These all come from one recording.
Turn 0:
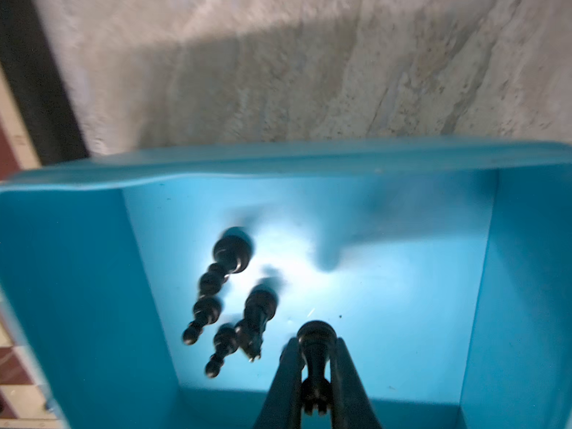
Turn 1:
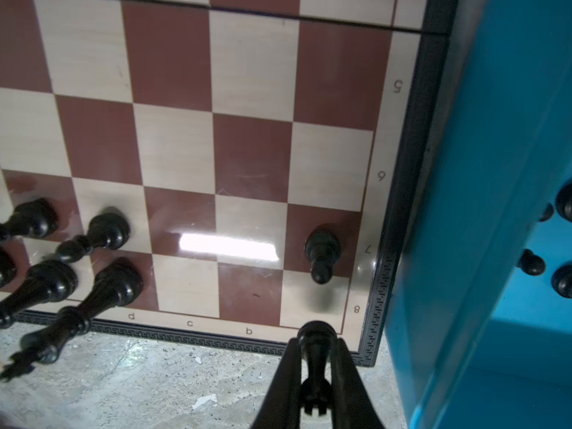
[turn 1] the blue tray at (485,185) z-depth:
6.6 centimetres
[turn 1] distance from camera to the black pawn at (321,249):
9.9 centimetres
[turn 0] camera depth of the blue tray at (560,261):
6.8 centimetres
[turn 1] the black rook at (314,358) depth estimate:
9.1 centimetres
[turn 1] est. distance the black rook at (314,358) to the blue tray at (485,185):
7.9 centimetres
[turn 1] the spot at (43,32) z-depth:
9.9 centimetres
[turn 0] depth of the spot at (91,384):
12.1 centimetres
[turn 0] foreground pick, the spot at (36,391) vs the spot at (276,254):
the spot at (276,254)
